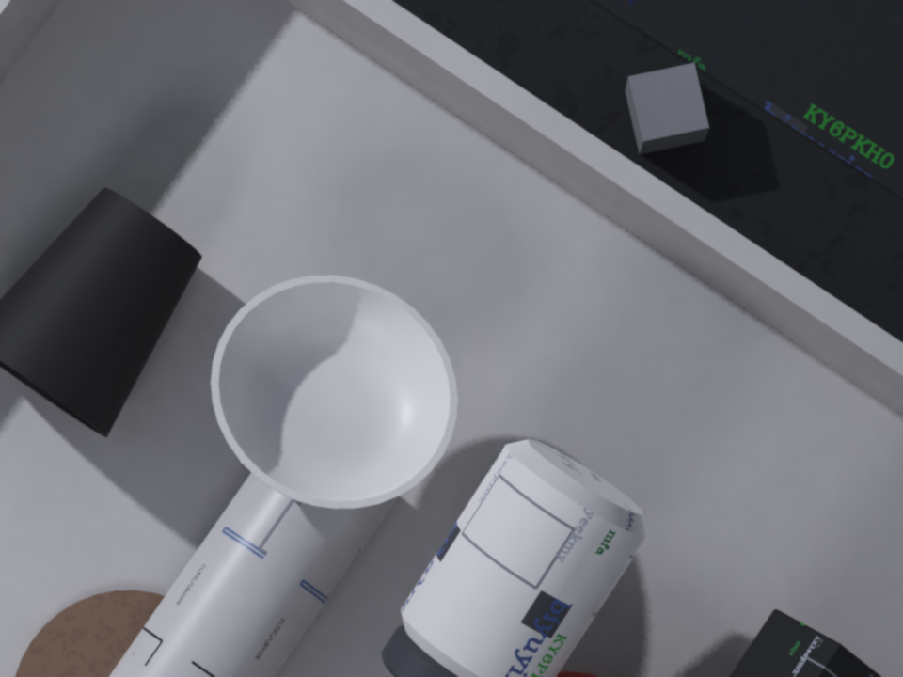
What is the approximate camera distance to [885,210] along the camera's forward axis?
1.418m

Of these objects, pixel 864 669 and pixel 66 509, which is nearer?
pixel 864 669

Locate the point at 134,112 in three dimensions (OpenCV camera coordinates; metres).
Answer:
(-0.130, -0.093, 1.420)

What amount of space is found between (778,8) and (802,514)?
0.732 metres

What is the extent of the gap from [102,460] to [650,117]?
26.1 centimetres

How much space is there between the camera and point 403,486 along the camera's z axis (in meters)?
1.315

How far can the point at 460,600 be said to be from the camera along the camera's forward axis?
1283 millimetres

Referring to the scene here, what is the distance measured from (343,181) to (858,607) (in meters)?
0.271

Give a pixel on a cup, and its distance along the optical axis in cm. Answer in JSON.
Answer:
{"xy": [95, 308], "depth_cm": 134.5}

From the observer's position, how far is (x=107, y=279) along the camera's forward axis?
1348 mm

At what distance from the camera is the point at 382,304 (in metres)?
1.347

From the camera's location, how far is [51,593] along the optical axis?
1.393 meters

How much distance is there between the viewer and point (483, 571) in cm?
128.0

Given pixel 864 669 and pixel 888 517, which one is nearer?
pixel 864 669

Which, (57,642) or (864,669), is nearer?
(864,669)

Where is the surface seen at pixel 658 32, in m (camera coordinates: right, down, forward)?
(0.124, -0.183, 2.074)

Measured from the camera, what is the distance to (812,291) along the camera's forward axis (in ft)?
4.387

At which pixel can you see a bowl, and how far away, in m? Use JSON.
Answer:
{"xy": [334, 391], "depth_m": 1.348}

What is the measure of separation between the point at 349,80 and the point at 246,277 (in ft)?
0.302
